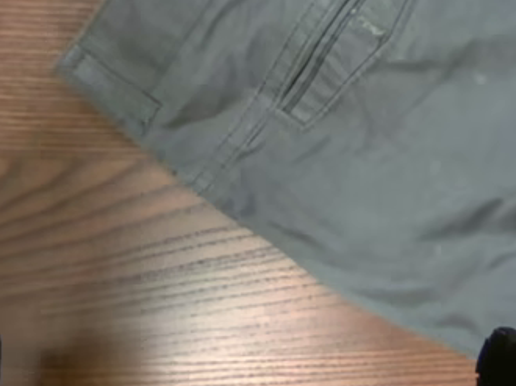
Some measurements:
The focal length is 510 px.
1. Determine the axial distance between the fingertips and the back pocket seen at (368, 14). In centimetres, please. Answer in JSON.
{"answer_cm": 20.1}
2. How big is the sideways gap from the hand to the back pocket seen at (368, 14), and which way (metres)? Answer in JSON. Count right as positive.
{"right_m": 0.065}
